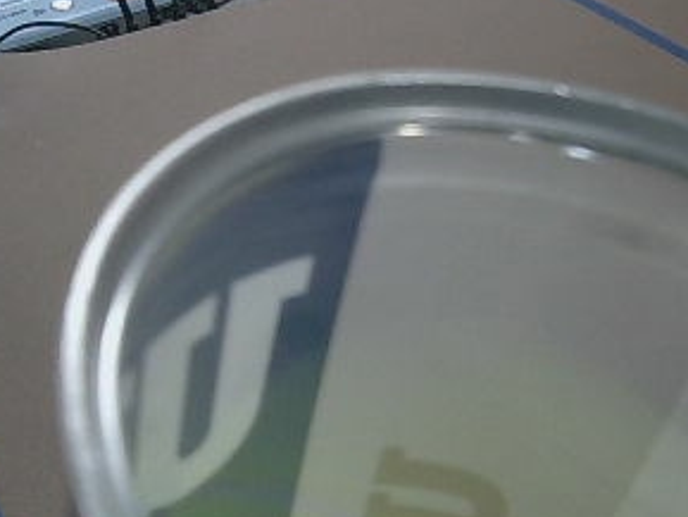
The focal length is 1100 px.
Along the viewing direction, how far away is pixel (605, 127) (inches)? Looks like 6.9in.
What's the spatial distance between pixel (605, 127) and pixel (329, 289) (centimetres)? The distance is about 5.0cm.
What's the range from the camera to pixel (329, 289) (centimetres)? The camera is 16.8cm from pixel (329, 289).
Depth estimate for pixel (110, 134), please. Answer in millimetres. Close to 508mm.
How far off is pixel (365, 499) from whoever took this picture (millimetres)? Approximately 177mm.
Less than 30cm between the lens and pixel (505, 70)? no
